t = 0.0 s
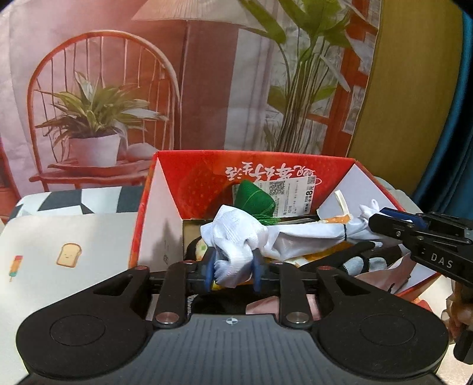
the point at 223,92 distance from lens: 454 mm.
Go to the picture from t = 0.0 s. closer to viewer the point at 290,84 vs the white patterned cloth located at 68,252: The white patterned cloth located at 68,252.
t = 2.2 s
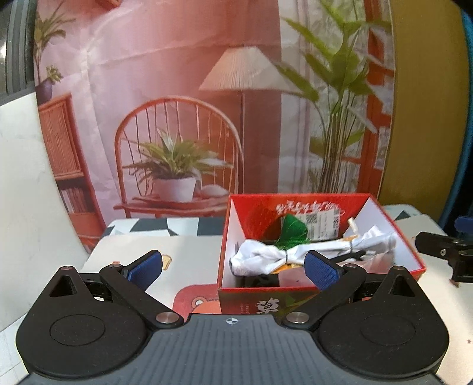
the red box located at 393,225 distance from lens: 316 mm.
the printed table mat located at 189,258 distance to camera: 462 mm.
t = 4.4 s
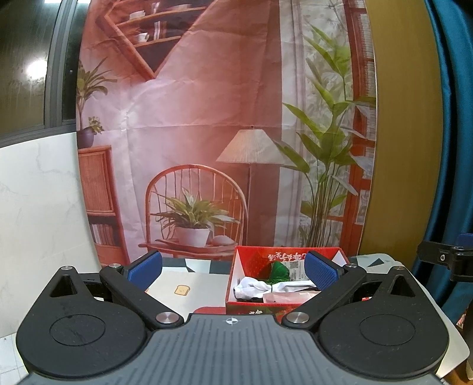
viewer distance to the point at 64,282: 74 mm.
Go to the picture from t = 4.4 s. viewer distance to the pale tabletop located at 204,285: 628 mm.
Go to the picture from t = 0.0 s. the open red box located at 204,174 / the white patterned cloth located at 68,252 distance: 243 mm.
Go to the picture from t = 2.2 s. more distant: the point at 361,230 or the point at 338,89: The point at 338,89.
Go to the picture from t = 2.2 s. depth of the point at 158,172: 666 mm.
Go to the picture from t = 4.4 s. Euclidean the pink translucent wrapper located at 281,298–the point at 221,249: 503 mm.
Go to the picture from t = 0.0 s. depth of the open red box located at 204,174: 288 mm.
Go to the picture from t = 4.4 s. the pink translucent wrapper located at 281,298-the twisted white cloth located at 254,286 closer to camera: The pink translucent wrapper.
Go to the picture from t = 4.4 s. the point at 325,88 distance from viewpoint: 663 mm.
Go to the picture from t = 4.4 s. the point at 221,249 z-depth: 885 mm.
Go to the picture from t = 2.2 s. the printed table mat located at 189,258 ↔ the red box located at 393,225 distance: 415 mm.
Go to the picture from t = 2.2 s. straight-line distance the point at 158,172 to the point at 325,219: 501 mm.
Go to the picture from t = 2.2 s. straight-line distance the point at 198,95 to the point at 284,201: 368 mm.
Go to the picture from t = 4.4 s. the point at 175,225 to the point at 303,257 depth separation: 274 mm.
